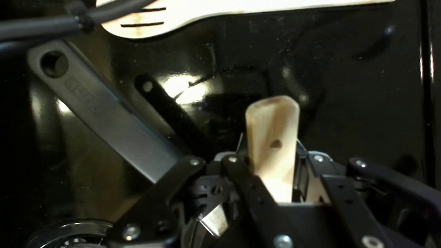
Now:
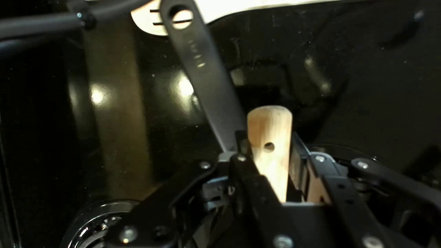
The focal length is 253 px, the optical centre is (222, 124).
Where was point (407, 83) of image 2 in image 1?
[385, 93]
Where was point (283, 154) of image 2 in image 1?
moved
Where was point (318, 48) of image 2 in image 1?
[297, 56]
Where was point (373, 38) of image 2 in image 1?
[351, 47]
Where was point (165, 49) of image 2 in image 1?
[135, 53]
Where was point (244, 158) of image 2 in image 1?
on the gripper
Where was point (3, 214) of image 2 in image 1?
out of view
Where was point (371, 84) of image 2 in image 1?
[350, 94]
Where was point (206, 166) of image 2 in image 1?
on the gripper
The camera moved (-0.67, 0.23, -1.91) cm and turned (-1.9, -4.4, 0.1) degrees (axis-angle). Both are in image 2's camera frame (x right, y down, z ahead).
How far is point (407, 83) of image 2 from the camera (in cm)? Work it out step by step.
In image 1: (385, 93)
Lens distortion: small
Without the rotation = (385, 93) rotated by (1.9, 4.4, -0.1) degrees = (415, 82)
Disparity in x = 415 − 407 = 8 px, too small to triangulate
Depth by eye ≈ 27.0 cm
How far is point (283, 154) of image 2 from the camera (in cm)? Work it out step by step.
In image 1: it moved, so can't triangulate
Depth by eye ≈ 15.3 cm
